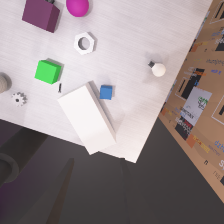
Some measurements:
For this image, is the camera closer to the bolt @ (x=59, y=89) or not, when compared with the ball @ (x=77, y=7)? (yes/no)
No
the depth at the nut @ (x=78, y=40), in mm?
356
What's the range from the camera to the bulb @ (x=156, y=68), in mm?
371
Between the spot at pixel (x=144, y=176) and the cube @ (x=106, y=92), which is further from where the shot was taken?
spot at pixel (x=144, y=176)
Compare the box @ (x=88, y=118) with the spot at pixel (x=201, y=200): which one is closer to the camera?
box @ (x=88, y=118)
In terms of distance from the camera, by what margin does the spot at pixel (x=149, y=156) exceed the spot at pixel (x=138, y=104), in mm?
1068
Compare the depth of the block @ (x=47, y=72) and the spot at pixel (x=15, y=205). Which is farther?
spot at pixel (x=15, y=205)
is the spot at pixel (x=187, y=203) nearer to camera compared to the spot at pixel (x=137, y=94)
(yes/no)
No
